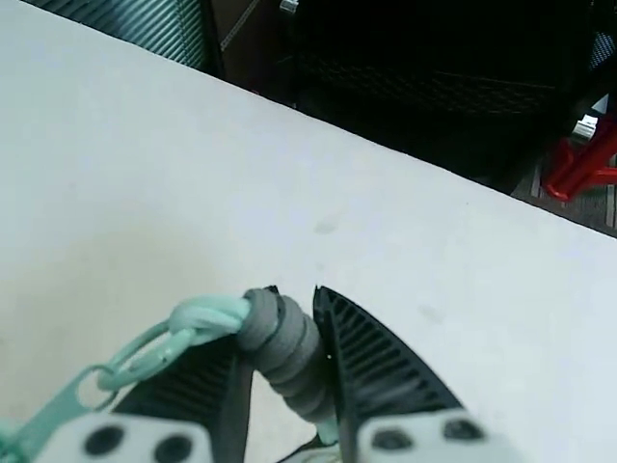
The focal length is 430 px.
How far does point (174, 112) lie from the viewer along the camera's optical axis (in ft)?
1.377

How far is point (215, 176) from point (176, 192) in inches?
1.44

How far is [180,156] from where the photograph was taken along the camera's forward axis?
1.290 ft

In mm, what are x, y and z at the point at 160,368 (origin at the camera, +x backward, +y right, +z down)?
(-94, -34, 30)

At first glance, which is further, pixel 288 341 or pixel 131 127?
pixel 131 127

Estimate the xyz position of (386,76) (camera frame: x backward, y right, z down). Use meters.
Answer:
(-0.620, 0.097, -0.221)

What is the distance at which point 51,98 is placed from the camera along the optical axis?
1.345 ft

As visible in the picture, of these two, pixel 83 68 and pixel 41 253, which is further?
pixel 83 68

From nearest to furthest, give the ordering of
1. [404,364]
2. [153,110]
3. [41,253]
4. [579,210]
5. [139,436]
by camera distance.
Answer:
[139,436]
[404,364]
[41,253]
[153,110]
[579,210]

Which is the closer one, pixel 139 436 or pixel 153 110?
pixel 139 436

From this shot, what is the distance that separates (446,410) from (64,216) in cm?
35.3

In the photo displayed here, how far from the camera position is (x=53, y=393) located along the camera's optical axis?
28.2cm

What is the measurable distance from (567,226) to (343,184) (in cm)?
21.2

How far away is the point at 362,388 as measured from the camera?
0.092 meters

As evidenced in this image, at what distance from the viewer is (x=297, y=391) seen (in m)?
0.117

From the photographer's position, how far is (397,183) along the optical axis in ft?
1.339

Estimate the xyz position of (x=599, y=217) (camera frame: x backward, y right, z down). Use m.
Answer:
(-1.388, 0.894, -0.046)

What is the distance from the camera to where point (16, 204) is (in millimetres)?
349

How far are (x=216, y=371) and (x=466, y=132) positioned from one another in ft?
2.197

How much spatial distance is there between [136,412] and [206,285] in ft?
0.840

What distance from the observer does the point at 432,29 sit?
563 mm

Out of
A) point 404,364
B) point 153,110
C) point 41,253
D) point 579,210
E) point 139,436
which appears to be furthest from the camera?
point 579,210

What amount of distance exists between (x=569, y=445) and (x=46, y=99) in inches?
20.50
